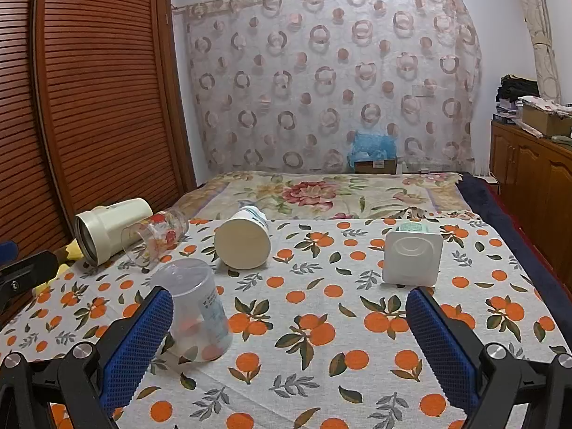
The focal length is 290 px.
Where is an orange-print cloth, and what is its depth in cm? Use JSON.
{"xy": [323, 402], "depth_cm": 18.3}
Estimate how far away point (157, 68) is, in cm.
121.2
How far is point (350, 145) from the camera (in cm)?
215.2
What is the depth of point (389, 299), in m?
0.281
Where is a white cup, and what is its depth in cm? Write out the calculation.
Position in the image: (242, 237)
Edges: (228, 219), (263, 262)
Apparent span = √((263 - 228)² + (262 - 219)²) = 55 px
Actual span ≈ 7.0 cm
Distance from the camera = focal length · actual span / apparent span = 290 · 7.0 / 55 = 36.9 cm
